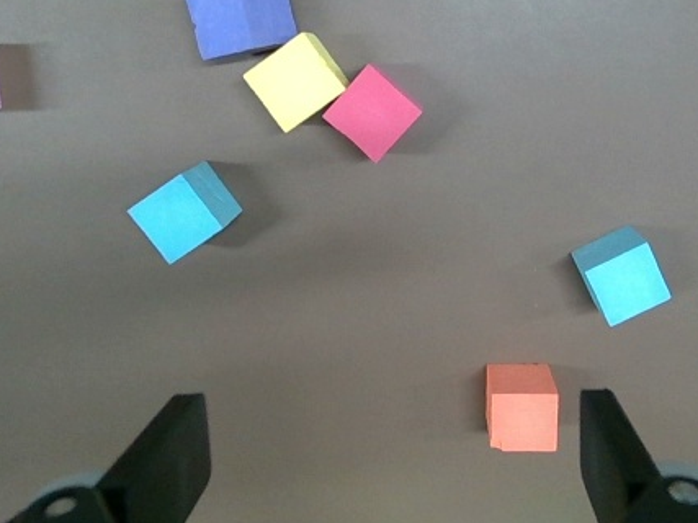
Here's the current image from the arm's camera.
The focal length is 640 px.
Q: After a horizontal mirror of the image, is the pink cube at (x=373, y=113) found to the right or left of the blue cube at (x=242, y=7)?
A. right
B. left
A: B. left
Q: If this photo were mirrored by mistake, on which side of the pink cube at (x=373, y=113) would the blue cube at (x=242, y=7) appear, left or right?
A. left
B. right
A: B. right
Q: To switch this shot from landscape to portrait, suppose you rotate it a quarter turn to the right, clockwise. Would the yellow cube at (x=299, y=77) then sit above or below the blue block at (x=192, y=208)?
A. above
B. below
A: B. below
Q: To push the blue block at (x=192, y=208) toward the yellow cube at (x=299, y=77), should I put my hand on the right or left side of the blue block at (x=192, y=208), as seen from the camera?
A. right
B. left
A: B. left
Q: If a horizontal line sweeps down the photo from its top edge, which would it touch first, the blue cube at (x=242, y=7) or the blue block at (x=192, y=208)?
A. the blue cube
B. the blue block
A: A. the blue cube
